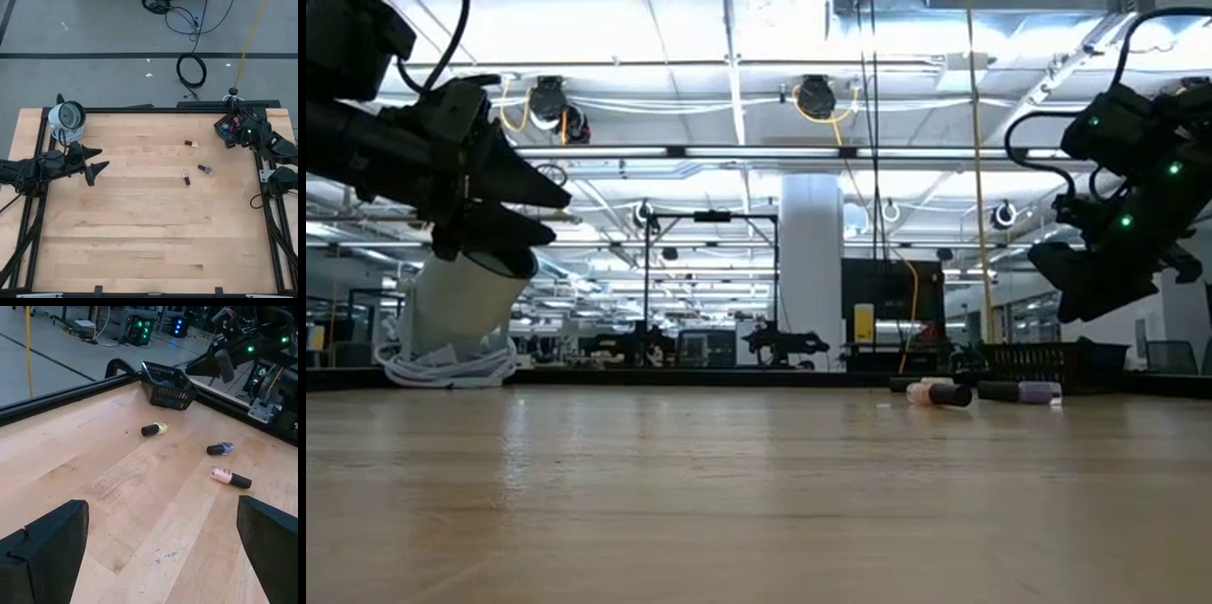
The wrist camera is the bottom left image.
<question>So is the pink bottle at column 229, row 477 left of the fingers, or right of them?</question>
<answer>Relative to the gripper, the pink bottle at column 229, row 477 is on the right.</answer>
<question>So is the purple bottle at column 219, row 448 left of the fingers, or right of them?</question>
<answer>Relative to the gripper, the purple bottle at column 219, row 448 is on the right.</answer>
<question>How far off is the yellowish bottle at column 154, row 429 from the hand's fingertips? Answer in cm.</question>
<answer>Measured from the fingertips, the yellowish bottle at column 154, row 429 is 36.5 centimetres away.</answer>
